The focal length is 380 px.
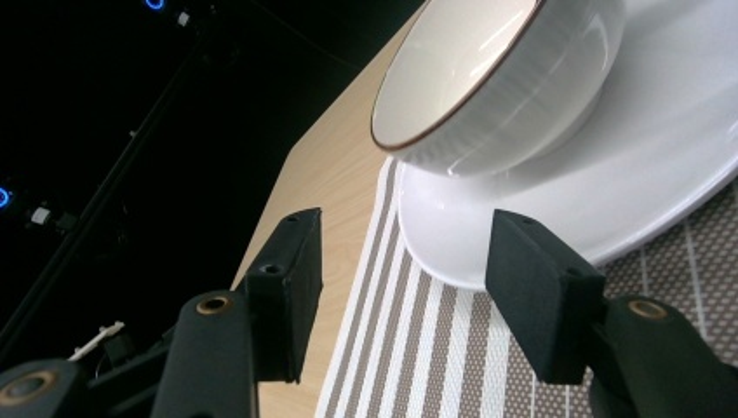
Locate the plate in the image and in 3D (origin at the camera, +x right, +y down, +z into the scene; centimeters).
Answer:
[662,148], at (9.9, -2.0, 12.6)

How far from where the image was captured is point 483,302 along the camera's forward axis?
0.565 feet

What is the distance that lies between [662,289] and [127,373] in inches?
5.52

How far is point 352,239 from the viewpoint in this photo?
33.2 cm

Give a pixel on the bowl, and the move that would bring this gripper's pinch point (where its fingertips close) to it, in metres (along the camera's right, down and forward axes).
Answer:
[496, 79], offset (0.031, -0.047, 0.004)

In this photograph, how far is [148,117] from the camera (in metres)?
1.225

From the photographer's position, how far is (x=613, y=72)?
16.2cm

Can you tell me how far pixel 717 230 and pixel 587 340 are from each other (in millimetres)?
77

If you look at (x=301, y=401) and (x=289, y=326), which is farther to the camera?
(x=301, y=401)

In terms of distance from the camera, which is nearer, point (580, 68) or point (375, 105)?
point (580, 68)

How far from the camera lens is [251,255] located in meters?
0.703

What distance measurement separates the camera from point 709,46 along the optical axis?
0.429 ft

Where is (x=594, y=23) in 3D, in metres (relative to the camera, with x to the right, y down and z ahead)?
(0.073, -0.060, 0.121)

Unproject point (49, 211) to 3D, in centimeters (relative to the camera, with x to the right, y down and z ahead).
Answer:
(-88.6, 0.8, 104.3)

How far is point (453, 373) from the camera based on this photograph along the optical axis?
0.168 m

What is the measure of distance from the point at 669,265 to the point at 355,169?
31.8 centimetres

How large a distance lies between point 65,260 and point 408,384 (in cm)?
118.3

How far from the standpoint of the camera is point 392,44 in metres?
0.518
